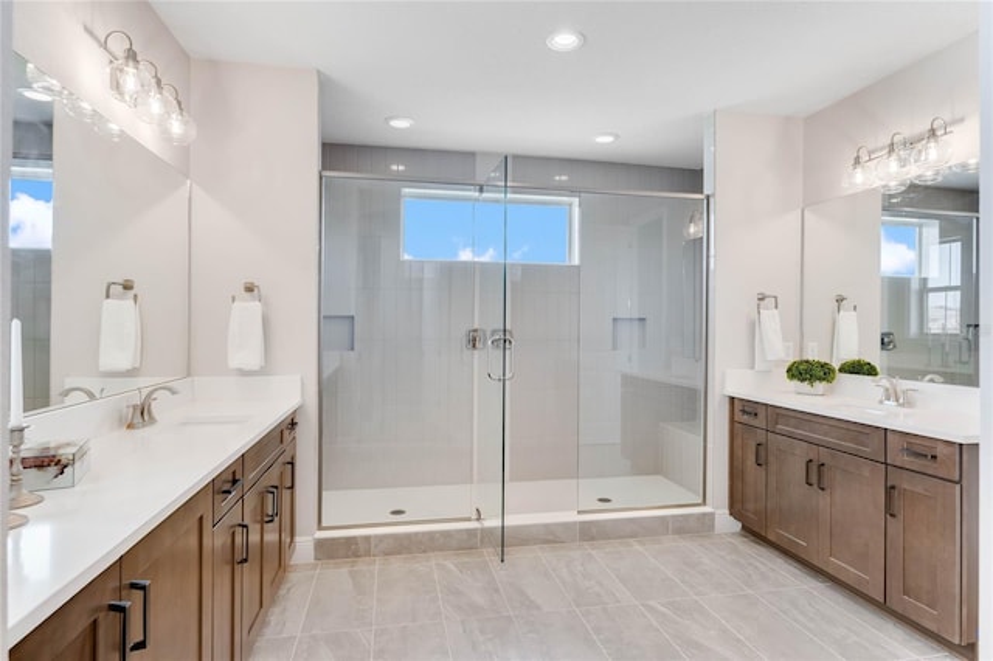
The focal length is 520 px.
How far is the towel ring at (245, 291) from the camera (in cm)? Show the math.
Edge pixels: (231, 296), (261, 296)
Actual size ~ 15.6 cm
Size in the image = 261 - 231 = 30 px
Distance from the camera = focal length * actual size / size in the image = 520 * 15.6 / 30 = 270.4 cm
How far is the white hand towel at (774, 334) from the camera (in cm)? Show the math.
Edge pixels: (766, 309), (776, 360)
Actual size ~ 32.3 cm
Size in the image = sqrt((776 - 766)**2 + (360 - 309)**2) = 52 px
Distance from the camera = focal length * actual size / size in the image = 520 * 32.3 / 52 = 323.0 cm
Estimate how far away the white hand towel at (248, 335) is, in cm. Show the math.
Edge pixels: (246, 300), (245, 371)
Actual size ~ 35.6 cm
Size in the image = sqrt((246 - 245)**2 + (371 - 300)**2) = 71 px
Distance from the camera = focal length * actual size / size in the image = 520 * 35.6 / 71 = 260.7 cm
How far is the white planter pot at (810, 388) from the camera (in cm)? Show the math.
Edge pixels: (792, 384), (829, 386)
Actual size ~ 22.4 cm
Size in the image = sqrt((829 - 792)**2 + (386 - 384)**2) = 37 px
Distance from the camera = focal length * actual size / size in the image = 520 * 22.4 / 37 = 314.8 cm
